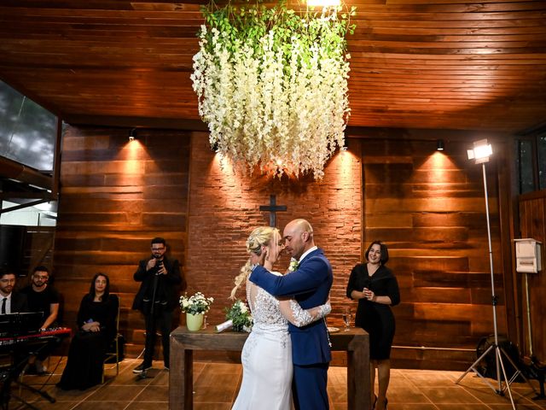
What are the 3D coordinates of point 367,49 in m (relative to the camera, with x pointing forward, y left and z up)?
(4.08, -0.90, 1.48)

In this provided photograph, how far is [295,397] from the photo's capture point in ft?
8.98

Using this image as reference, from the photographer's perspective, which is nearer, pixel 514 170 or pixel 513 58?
pixel 513 58

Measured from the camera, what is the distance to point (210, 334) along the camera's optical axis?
3.56 metres

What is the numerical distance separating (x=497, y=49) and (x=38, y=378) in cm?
616

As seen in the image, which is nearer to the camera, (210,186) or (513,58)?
(513,58)

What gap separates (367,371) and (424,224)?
136 inches

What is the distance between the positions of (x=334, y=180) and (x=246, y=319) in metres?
3.27

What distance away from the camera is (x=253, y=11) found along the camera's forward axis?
3283 mm

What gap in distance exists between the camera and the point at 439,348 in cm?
613

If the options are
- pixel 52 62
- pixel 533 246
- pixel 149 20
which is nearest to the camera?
pixel 149 20

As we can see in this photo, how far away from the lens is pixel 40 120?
24.2ft

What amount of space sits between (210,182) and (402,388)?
3792 mm

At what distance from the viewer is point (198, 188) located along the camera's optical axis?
21.2 feet

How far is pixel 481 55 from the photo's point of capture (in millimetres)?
4168

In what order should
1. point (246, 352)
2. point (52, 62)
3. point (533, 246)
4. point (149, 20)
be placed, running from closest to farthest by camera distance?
point (246, 352) < point (149, 20) < point (52, 62) < point (533, 246)

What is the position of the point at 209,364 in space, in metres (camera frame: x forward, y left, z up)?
(6.05, 0.90, -2.25)

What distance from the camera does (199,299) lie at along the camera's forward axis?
3865mm

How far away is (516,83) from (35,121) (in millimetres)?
7191

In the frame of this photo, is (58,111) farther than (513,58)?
Yes

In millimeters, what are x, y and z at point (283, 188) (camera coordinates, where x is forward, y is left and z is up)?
(6426, -160, 249)

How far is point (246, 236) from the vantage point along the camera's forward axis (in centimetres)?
633

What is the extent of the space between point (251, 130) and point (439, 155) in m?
4.17
